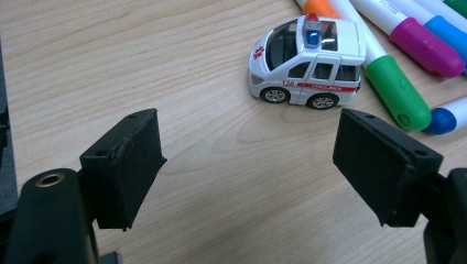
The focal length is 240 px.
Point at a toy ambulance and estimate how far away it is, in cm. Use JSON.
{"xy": [307, 63], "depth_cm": 12.1}
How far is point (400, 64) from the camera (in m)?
0.163
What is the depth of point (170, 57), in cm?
16.4
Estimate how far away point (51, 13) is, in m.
0.181
